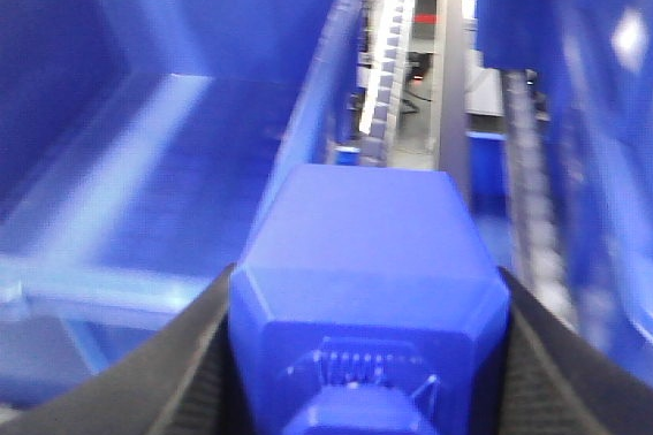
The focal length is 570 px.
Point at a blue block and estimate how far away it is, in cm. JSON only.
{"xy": [369, 298], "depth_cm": 8.6}
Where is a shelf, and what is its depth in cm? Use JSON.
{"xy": [389, 46], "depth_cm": 80.3}
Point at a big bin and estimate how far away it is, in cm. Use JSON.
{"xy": [174, 137], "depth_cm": 62.7}
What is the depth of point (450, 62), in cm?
71.9
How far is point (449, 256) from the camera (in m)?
0.102
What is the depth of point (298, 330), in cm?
8.2
